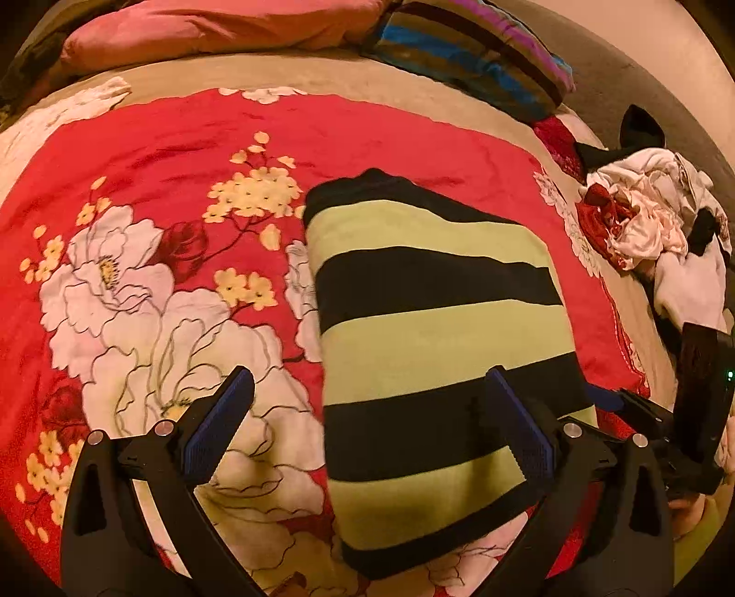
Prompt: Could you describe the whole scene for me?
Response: A folded striped cloth item lies on a red blanket with large pale flowers, spread over a bed or similar soft surface. A pink cushion-like item and a multicoloured striped one sit along the far edge, and a pile of crumpled clothes is on the right. Dark gripper fingers reach in from the bottom.

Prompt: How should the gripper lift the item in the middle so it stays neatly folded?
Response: Grip all the layers together and lift gently

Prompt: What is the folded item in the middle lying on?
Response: A flowered blanket

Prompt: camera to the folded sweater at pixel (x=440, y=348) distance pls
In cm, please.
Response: 13.5 centimetres

